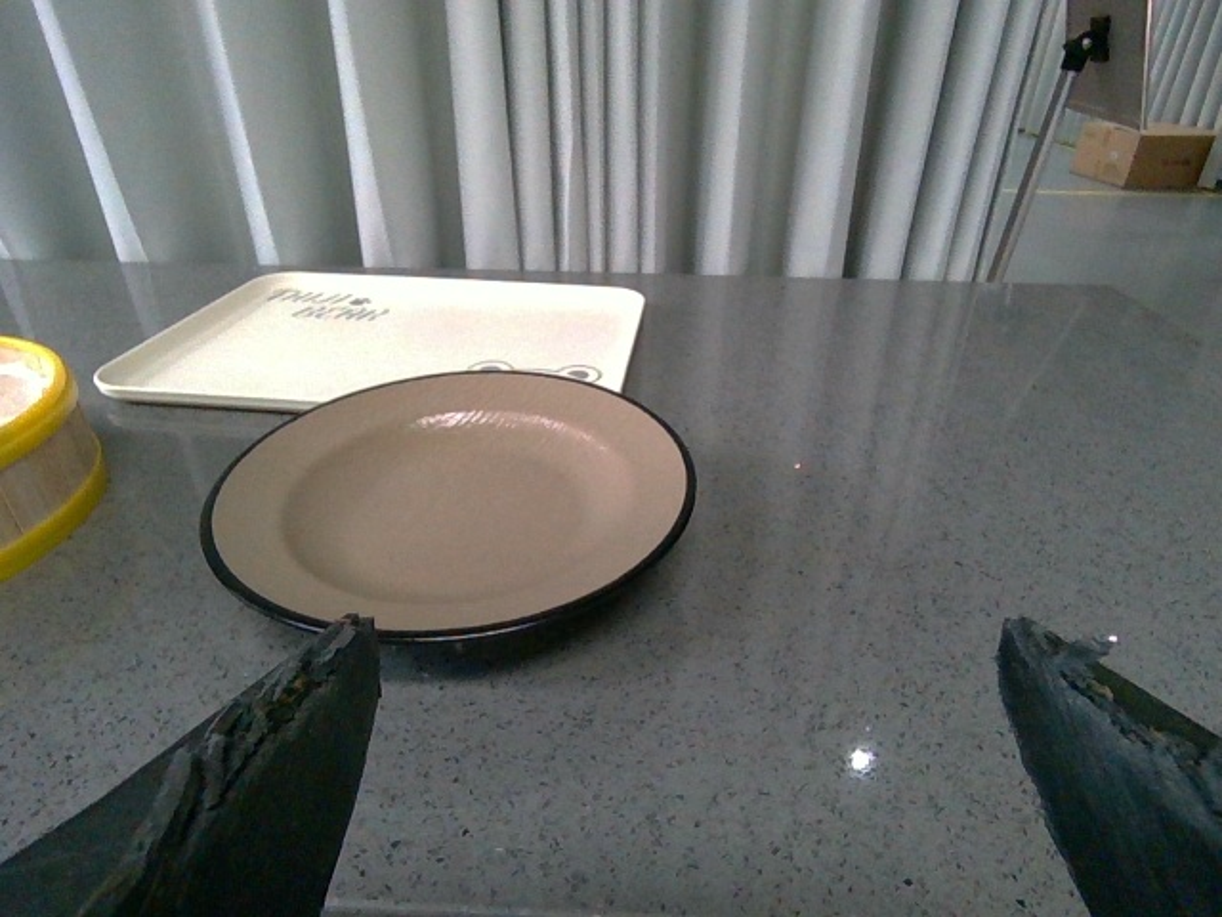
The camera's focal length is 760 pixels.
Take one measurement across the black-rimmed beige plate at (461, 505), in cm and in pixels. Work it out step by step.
Actual size ≈ 21.2 cm
Edges: (203, 539), (693, 474)
Apparent size = √((693 - 203)² + (539 - 474)²) = 494 px
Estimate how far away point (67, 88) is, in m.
0.709
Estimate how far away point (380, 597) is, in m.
0.327
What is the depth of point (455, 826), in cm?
25.3
